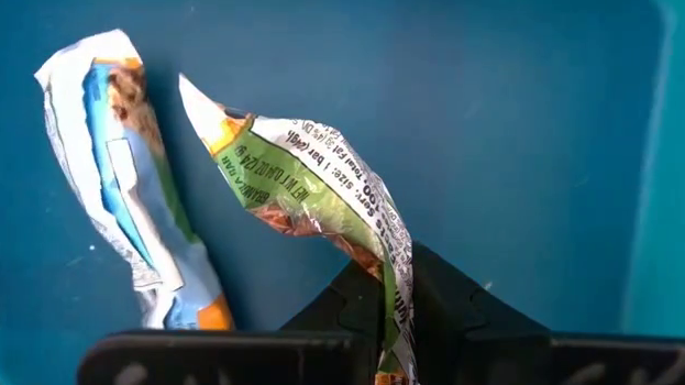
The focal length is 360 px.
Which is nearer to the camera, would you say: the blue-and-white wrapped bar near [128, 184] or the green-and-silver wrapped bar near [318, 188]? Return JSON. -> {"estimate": "green-and-silver wrapped bar"}
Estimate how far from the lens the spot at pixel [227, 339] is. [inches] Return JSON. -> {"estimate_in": 1.4}
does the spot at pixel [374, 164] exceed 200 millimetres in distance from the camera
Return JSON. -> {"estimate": false}
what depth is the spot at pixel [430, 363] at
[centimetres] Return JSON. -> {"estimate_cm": 6.7}
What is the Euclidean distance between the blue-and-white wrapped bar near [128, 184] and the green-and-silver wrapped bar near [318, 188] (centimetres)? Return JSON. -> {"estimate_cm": 6.1}
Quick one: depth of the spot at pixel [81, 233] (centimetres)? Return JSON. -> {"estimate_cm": 13.3}
